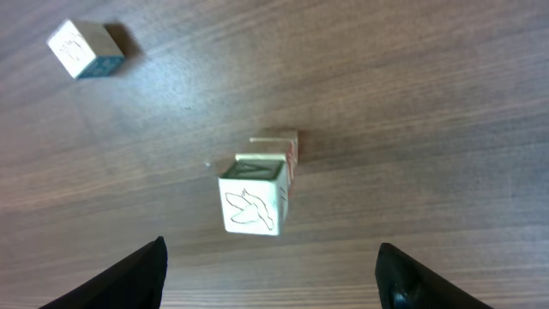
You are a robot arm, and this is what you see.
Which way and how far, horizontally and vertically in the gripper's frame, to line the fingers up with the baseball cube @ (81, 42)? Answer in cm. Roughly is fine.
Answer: left 14 centimetres and up 6 centimetres
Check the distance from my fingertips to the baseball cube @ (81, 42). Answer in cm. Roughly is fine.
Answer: about 21 centimetres
